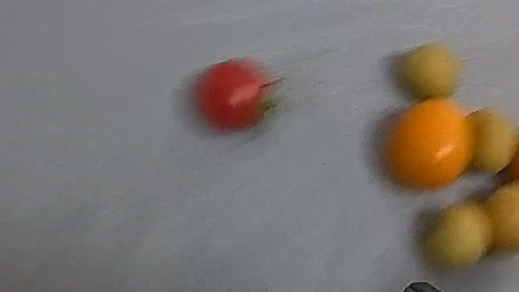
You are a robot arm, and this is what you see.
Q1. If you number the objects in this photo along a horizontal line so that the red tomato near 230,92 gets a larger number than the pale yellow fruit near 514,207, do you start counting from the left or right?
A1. right

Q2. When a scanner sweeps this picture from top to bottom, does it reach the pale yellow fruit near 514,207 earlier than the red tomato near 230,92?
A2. no

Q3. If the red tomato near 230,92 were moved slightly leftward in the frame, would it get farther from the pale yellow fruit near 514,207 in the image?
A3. yes

